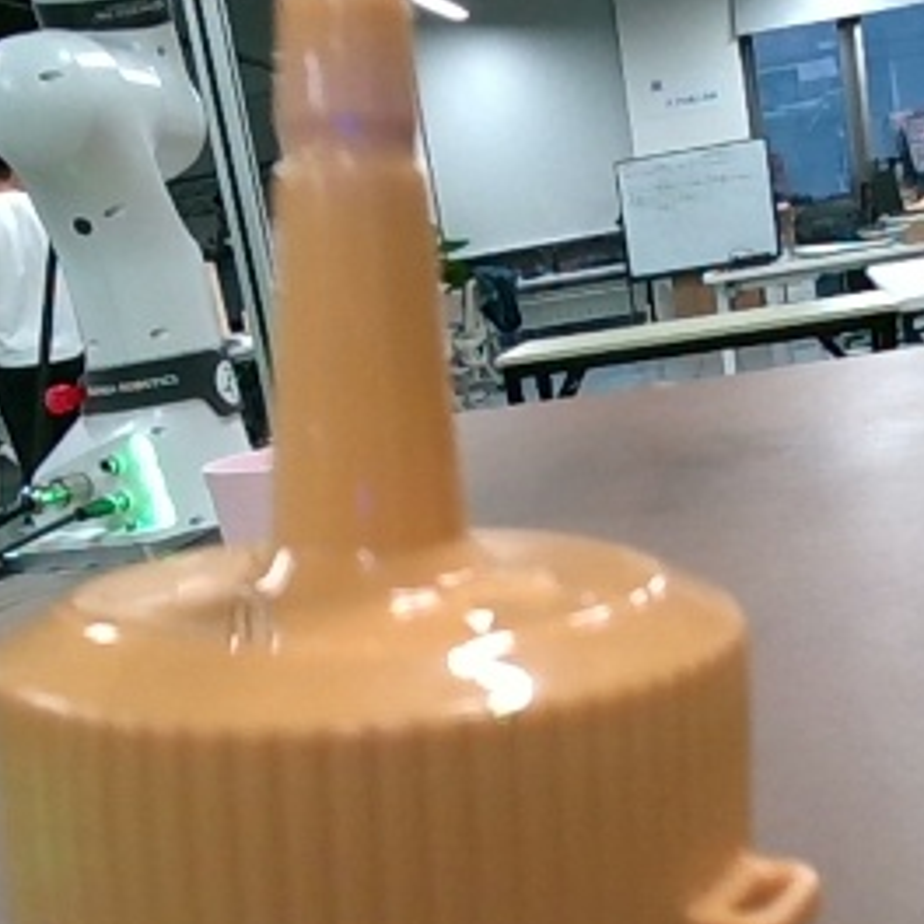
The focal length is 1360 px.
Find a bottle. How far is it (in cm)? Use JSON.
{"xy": [393, 901], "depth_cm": 8.0}
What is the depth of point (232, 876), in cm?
8.0
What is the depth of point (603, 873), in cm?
8.5
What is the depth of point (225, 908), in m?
0.081
